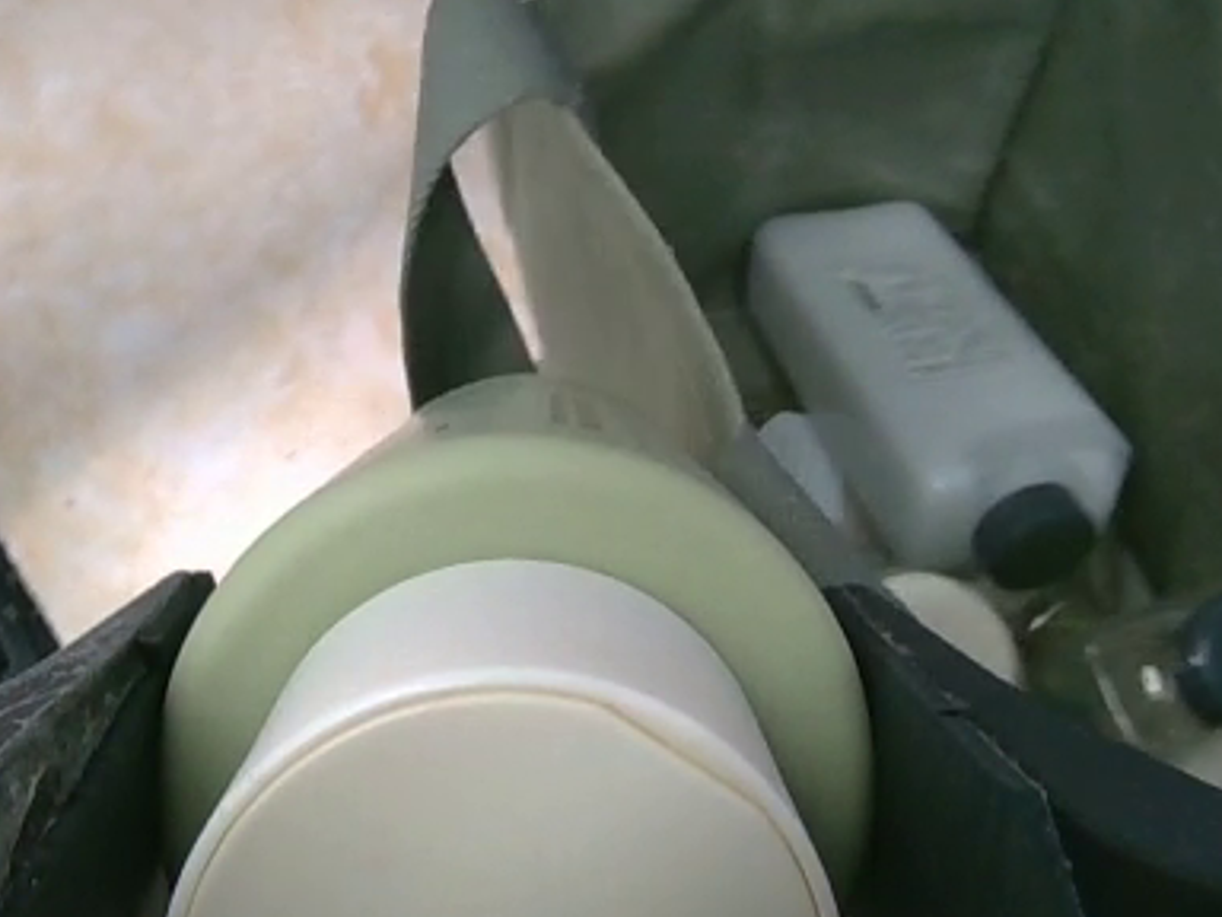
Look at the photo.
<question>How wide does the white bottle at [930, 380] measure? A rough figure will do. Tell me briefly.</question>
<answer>In reality, the white bottle at [930, 380] is 8 centimetres wide.</answer>
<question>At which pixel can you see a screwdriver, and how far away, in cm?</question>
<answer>I can't spot any screwdriver.</answer>
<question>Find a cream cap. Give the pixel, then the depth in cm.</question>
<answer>[501, 842], 9 centimetres</answer>
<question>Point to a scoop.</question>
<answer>I don't see the scoop anywhere in the frame.</answer>
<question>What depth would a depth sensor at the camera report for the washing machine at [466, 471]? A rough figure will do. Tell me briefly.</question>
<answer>I don't see any washing machine in this image.</answer>
